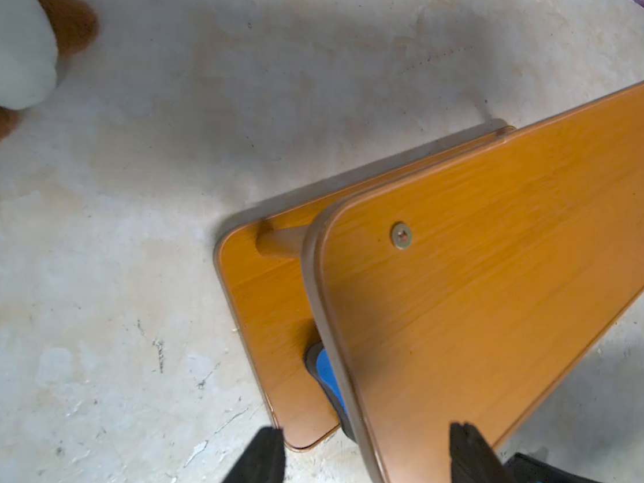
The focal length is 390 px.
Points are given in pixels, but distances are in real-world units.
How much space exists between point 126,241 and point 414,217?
0.167m

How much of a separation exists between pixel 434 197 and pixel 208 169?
0.520 feet

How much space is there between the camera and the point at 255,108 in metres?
0.253

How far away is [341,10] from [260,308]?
0.686ft

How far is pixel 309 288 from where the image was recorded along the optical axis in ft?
0.355

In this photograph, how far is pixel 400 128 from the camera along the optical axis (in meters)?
0.301

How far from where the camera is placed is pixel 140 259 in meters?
0.224

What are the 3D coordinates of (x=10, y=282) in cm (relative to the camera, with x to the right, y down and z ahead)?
(-14.3, 1.7, 20.2)

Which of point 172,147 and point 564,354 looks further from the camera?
point 172,147

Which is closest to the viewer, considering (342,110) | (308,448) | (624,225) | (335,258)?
(335,258)

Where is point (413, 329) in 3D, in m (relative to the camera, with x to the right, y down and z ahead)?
(0.028, 0.025, 0.117)

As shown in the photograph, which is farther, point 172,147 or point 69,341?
point 172,147

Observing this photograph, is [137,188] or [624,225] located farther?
[137,188]

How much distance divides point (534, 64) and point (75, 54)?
1.307 feet

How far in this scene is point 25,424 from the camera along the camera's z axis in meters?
0.203

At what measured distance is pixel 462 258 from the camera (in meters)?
0.126

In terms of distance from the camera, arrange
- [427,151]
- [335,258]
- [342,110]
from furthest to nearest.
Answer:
[427,151] → [342,110] → [335,258]

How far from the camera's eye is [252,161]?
0.824 ft

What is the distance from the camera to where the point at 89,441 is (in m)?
0.213

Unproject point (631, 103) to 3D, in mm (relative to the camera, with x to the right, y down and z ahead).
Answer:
(167, -69, 185)

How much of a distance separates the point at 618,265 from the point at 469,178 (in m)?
0.107

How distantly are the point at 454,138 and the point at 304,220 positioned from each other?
0.536ft

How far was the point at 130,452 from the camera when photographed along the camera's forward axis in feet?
0.720
